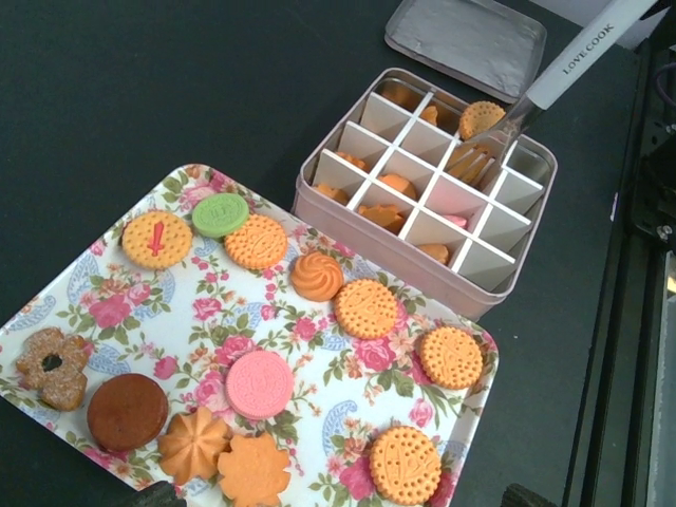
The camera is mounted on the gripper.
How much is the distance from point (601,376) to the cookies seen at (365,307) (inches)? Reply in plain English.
A straight line from point (601,376) to the cookies seen at (365,307) would be 8.4 inches long.

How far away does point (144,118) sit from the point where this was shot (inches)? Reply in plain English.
Seen from the camera, point (144,118) lies at a depth of 16.2 inches.

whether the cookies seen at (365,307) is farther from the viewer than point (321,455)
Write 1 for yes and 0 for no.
1

